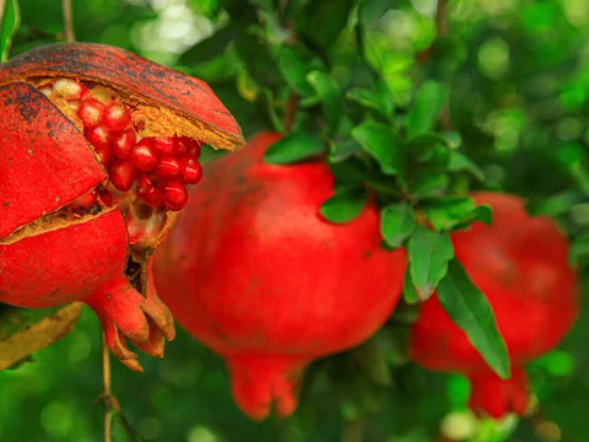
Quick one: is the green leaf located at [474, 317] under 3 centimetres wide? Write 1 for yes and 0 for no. 1
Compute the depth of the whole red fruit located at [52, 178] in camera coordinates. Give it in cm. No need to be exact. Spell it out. Forty centimetres.
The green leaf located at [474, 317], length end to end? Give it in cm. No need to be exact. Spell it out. Five centimetres.
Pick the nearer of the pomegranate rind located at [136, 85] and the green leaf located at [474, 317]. The pomegranate rind.
